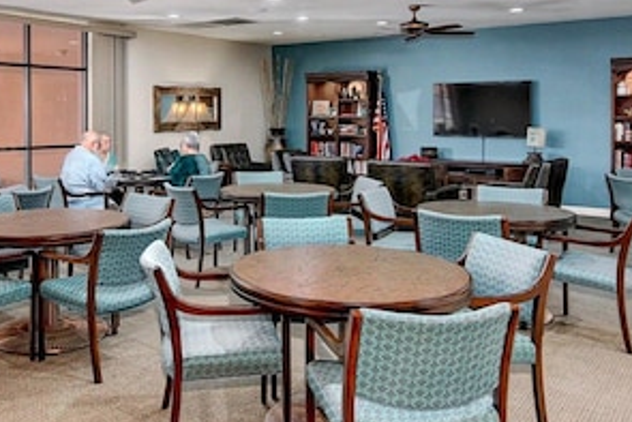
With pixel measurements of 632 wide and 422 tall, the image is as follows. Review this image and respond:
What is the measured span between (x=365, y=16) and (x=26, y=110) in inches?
189

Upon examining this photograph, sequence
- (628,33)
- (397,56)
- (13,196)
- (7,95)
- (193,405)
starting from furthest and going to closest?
1. (397,56)
2. (628,33)
3. (7,95)
4. (13,196)
5. (193,405)

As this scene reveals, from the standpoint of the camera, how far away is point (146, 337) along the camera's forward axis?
15.0ft

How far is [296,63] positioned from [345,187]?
15.3ft

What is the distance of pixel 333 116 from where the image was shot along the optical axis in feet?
41.5

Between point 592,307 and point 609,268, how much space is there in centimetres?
83

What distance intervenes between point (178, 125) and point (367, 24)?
3.39 metres

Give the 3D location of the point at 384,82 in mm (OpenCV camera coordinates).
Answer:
(1166, -2278, 12155)

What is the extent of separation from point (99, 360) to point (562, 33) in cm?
904

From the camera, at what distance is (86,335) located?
451 centimetres

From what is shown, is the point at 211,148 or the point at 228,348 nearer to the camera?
the point at 228,348

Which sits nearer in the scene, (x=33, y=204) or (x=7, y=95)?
(x=33, y=204)

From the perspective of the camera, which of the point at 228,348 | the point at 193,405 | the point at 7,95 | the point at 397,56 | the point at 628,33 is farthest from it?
the point at 397,56

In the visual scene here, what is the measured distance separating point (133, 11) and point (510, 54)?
5962 millimetres

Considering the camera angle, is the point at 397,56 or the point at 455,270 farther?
the point at 397,56

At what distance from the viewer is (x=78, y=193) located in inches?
240

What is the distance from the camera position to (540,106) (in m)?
10.9

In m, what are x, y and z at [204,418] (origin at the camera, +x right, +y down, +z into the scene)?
(-0.56, 1.01, 3.49)

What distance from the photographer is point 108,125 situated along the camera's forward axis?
9555 millimetres

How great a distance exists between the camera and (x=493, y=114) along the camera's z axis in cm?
1117

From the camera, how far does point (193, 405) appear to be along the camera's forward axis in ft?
11.9

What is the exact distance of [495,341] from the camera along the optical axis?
2489 mm

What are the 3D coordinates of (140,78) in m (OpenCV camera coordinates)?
(-2.69, -2.03, 10.09)
